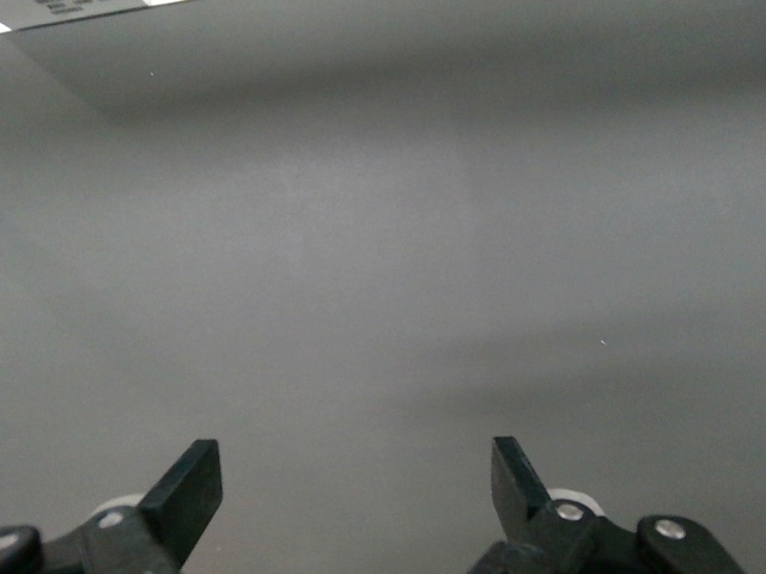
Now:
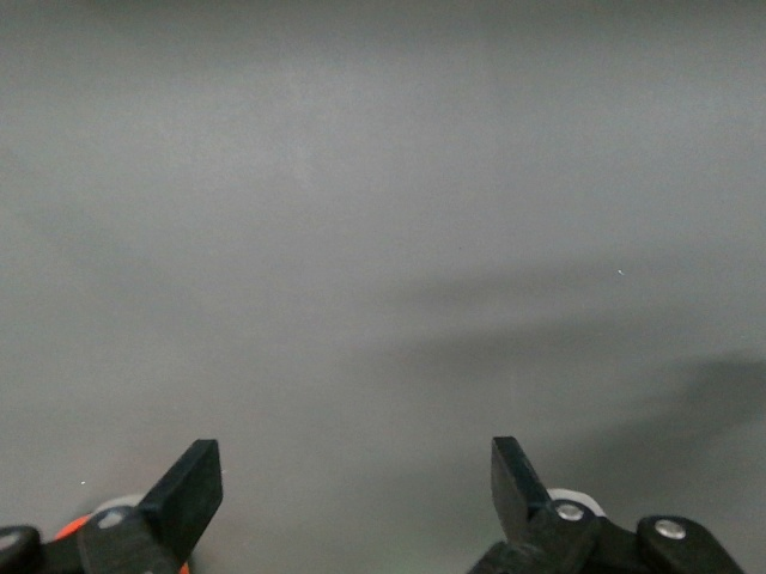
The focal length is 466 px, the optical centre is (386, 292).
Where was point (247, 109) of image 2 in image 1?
[244, 201]
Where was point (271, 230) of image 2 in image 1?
[265, 309]
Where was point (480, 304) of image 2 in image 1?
[466, 376]
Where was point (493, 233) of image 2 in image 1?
[475, 308]
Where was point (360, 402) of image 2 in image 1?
[352, 476]
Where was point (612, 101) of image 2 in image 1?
[579, 183]
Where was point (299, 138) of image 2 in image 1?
[291, 225]
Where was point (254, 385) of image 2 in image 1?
[248, 459]
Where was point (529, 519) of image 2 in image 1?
on the gripper
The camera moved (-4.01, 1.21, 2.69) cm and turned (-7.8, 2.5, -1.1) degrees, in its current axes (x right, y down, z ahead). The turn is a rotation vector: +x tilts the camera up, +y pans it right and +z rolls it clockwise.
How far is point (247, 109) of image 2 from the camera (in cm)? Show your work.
Same point in image 1: (244, 201)
Lens distortion: small
Corrected for the turn = (244, 201) rotated by (7.8, -2.5, 1.1) degrees = (218, 128)
Parallax in x = 218 - 247 = -29 px
Pixels from centre = 218 - 386 = -168 px
Depth = (focal length * move right - pixels from centre * move ahead) / parallax = (466 * (-4.01) - (-168) * 2.69) / (-29) = (-1868.66 - (-451.92)) / (-29) = -1416.74 / (-29) = 48.9 cm
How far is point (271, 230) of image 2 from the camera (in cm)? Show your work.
Same point in image 1: (265, 309)
Lens distortion: small
Corrected for the turn = (265, 309) rotated by (7.8, -2.5, 1.1) degrees = (243, 243)
Parallax in x = 243 - 271 = -28 px
Pixels from centre = 243 - 386 = -143 px
Depth = (focal length * move right - pixels from centre * move ahead) / parallax = (466 * (-4.01) - (-143) * 2.69) / (-28) = (-1868.66 - (-384.67)) / (-28) = -1483.99 / (-28) = 53.0 cm
